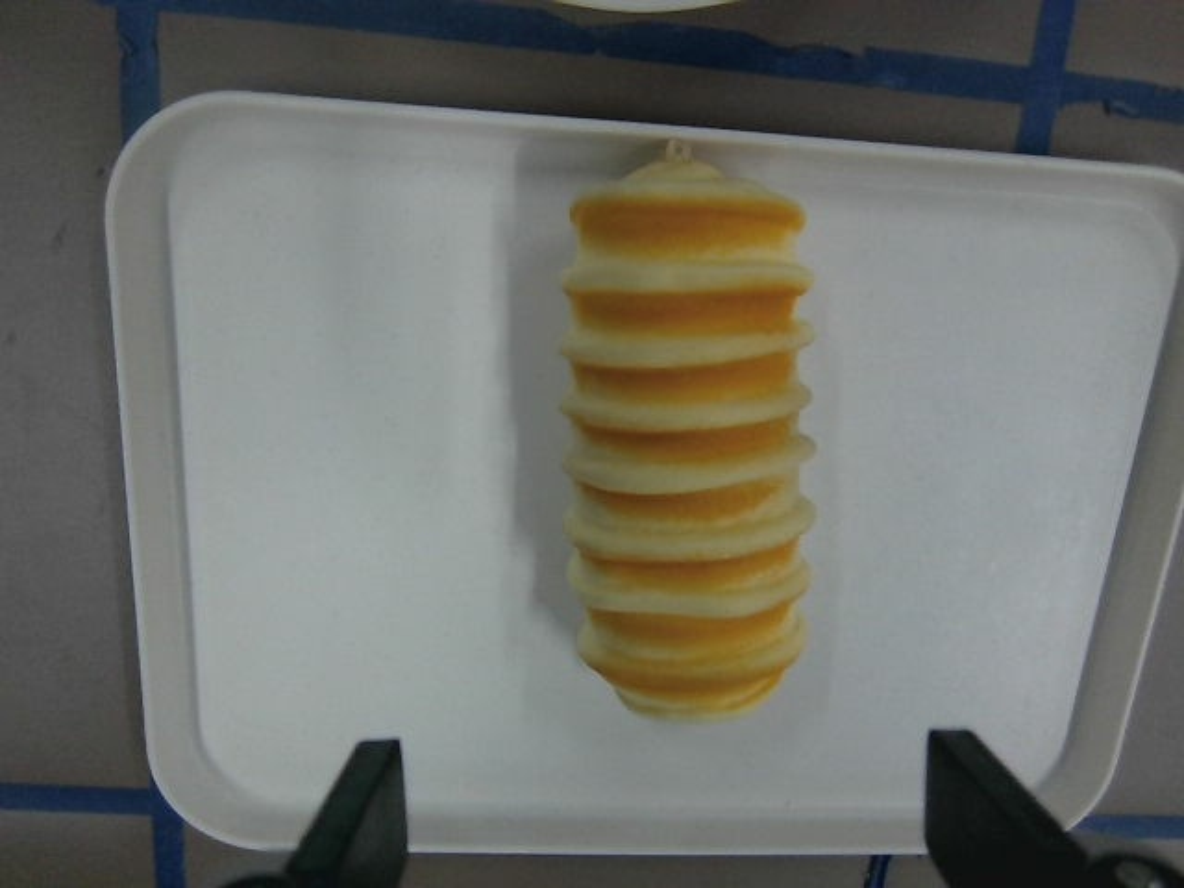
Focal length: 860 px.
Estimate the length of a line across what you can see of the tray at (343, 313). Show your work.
Physical span ~ 22.4 cm
Opposite edges: (636, 852), (649, 126)
Span in the image = sqrt((649 - 636)**2 + (852 - 126)**2) = 726 px
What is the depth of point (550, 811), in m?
0.28
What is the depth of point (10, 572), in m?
0.25
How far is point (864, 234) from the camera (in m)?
0.24
